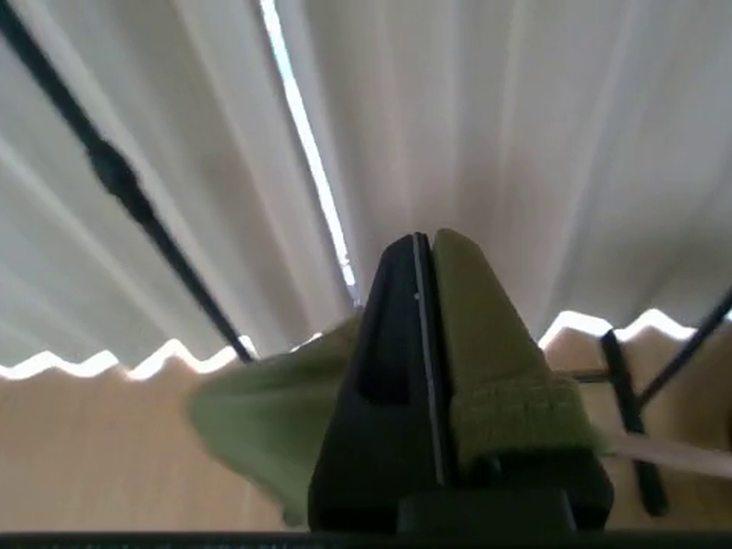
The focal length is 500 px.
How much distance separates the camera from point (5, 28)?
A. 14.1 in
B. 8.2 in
A
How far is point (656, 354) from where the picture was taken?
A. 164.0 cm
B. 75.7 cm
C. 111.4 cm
C
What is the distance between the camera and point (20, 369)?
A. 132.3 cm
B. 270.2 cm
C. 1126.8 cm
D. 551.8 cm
A
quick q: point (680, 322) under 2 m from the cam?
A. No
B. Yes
B
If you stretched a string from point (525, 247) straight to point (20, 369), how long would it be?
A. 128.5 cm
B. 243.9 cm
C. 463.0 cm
A
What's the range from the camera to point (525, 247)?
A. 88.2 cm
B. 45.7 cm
A
